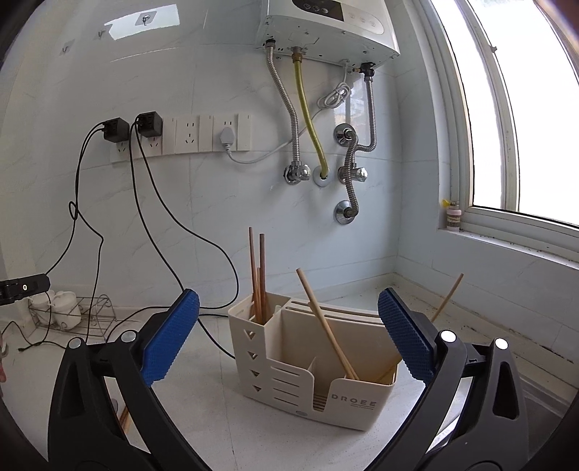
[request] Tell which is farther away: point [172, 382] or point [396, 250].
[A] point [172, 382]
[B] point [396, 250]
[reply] B
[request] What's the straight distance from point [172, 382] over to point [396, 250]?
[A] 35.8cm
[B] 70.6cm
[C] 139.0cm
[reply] B
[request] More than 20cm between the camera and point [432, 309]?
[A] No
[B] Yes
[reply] B
